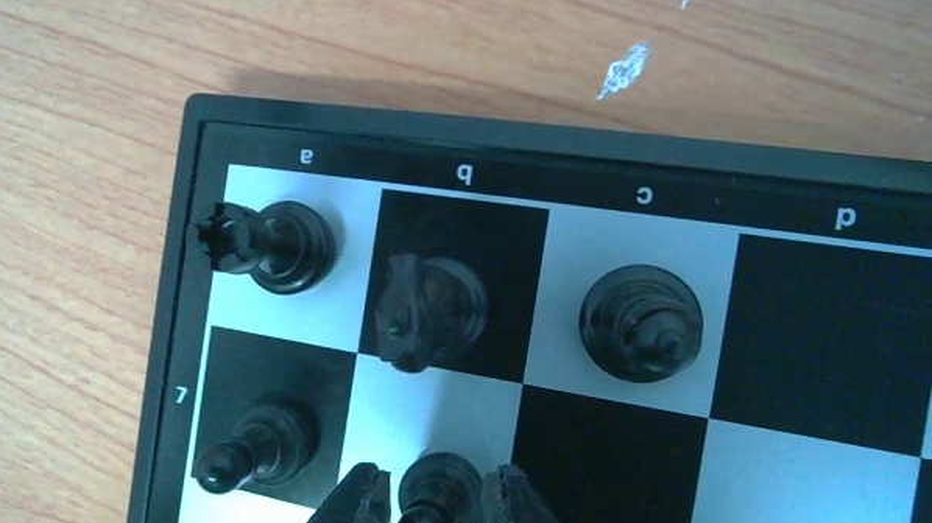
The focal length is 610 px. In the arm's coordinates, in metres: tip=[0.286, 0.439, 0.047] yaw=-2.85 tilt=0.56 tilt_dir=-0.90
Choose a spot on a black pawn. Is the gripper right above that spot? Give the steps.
Black pawn: at (441, 486)
Spot straight below the gripper: (457, 470)
Gap right in the picture ≈ -0.003 m
Gap up in the picture ≈ -0.002 m
Picture right, in the arm's axes = (cos(yaw), sin(yaw)) = (cos(-2.85), sin(-2.85)) = (-0.958, -0.287)
Picture up, in the arm's axes = (-sin(yaw), cos(yaw)) = (0.287, -0.958)
Move = gap right · picture right + gap up · picture up = -0.003 · (-0.958, -0.287) + (-0.002) · (0.287, -0.958) = (0.002, 0.003) m
Goal = tip + move = (0.286, 0.439) + (0.002, 0.003) = (0.288, 0.442) m
Distance to move = √(0.002² + 0.003²) = 0.004 m
Lined up (within 0.02 m)? 0.004 < 0.02, so yes
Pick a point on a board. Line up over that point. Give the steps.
Board: at (742, 494)
Spot straight below the gripper: (457, 470)
Gap right in the picture ≈ 0.047 m
Gap up in the picture ≈ -0.003 m
Picture right, in the arm's axes = (cos(yaw), sin(yaw)) = (cos(-2.85), sin(-2.85)) = (-0.958, -0.287)
Picture up, in the arm's axes = (-sin(yaw), cos(yaw)) = (0.287, -0.958)
Move = gap right · picture right + gap up · picture up = 0.047 · (-0.958, -0.287) + (-0.003) · (0.287, -0.958) = (-0.046, -0.011) m
Goal = tip + move = (0.286, 0.439) + (-0.046, -0.011) = (0.240, 0.428) m
Distance to move = √((-0.046)² + (-0.011)²) = 0.047 m
Lined up before the move (within 0.02 m)? 0.047 ≥ 0.02, so no
